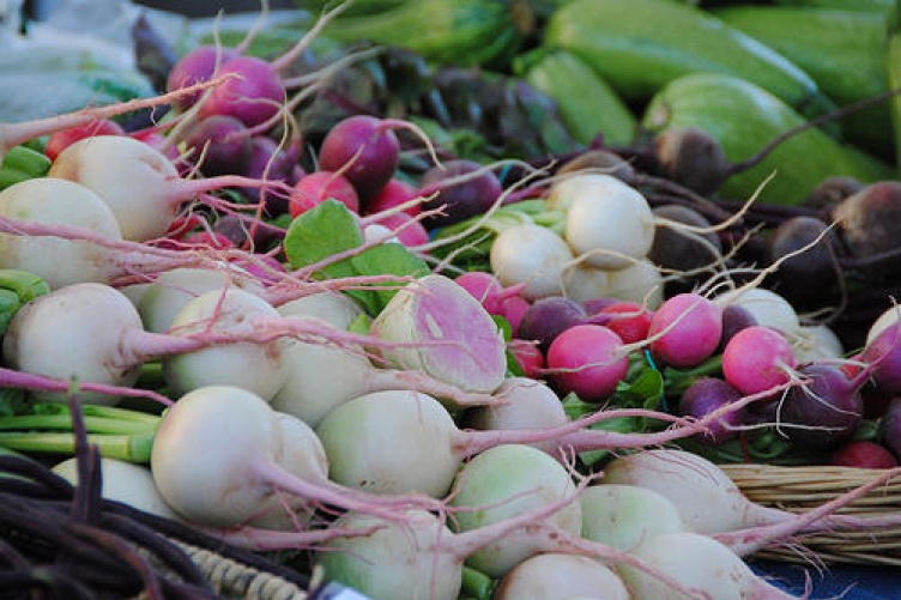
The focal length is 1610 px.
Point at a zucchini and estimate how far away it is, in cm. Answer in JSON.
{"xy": [754, 131], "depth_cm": 128.6}
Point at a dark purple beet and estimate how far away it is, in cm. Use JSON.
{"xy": [805, 264], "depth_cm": 95.5}
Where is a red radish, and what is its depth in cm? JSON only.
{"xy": [587, 362], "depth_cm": 78.4}
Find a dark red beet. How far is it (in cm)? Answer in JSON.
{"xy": [821, 407], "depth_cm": 79.9}
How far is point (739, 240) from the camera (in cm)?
101.0
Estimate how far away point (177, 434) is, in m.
0.603
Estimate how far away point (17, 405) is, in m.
0.642
